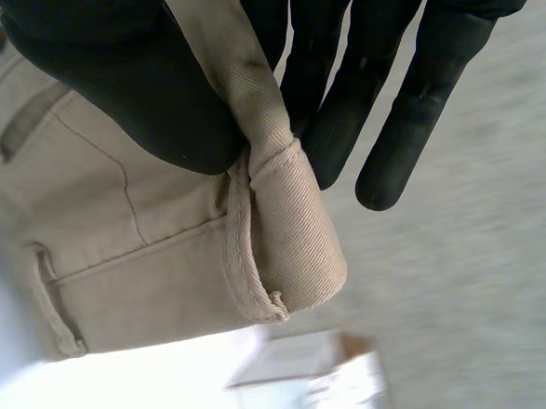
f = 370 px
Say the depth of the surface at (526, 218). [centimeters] 49.7 centimeters
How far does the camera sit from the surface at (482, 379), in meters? 0.517 meters
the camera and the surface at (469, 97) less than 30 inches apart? yes
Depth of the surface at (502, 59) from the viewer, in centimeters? 50.0 centimeters
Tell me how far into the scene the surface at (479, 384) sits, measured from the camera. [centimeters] 51.8 centimeters
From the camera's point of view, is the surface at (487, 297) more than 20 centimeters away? yes
